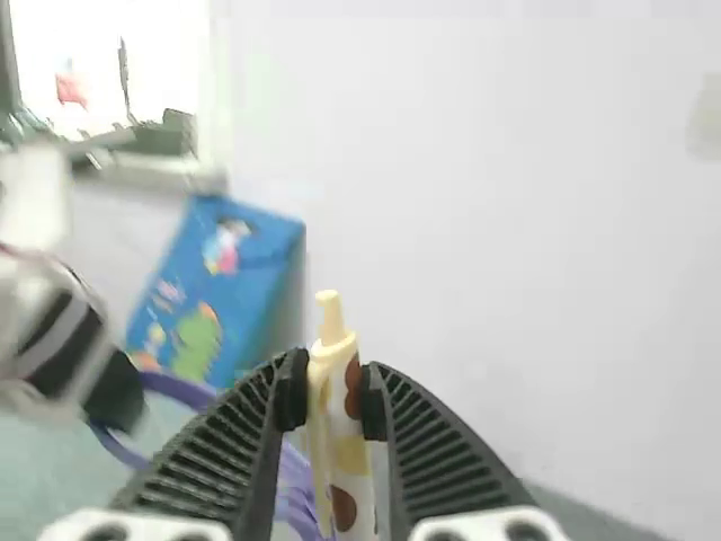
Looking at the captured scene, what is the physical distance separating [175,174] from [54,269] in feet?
1.812

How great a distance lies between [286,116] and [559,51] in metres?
0.318

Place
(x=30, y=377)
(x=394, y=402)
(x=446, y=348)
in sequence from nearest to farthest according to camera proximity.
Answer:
(x=394, y=402), (x=30, y=377), (x=446, y=348)

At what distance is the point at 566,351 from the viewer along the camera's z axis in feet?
1.615

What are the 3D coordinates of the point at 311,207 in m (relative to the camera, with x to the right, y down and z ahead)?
(-0.074, -0.078, 0.625)

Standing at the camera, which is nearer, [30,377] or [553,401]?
[30,377]

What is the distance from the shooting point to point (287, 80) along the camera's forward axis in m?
0.606

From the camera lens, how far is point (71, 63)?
981 mm

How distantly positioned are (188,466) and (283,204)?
579 millimetres

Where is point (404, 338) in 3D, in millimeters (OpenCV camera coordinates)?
(39, 78, 588)

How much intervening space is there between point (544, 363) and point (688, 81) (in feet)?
0.900

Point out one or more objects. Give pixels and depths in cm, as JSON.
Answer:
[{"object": "pen", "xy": [329, 331], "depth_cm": 12.3}, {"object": "blue box", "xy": [215, 293], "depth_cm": 64.2}]

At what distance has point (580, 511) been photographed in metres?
0.492

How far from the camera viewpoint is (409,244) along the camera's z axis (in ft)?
1.845

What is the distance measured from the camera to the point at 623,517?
19.14 inches

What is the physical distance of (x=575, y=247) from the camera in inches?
18.54

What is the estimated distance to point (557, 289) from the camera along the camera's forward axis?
48.7 centimetres

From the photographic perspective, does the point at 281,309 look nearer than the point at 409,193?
No
